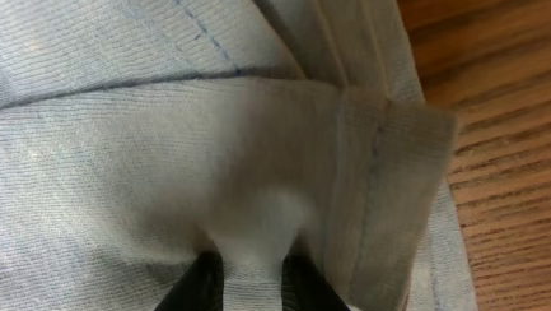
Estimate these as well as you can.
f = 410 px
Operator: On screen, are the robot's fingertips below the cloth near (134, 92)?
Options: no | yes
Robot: yes
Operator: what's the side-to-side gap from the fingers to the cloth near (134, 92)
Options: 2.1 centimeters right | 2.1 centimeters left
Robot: 2.1 centimeters left
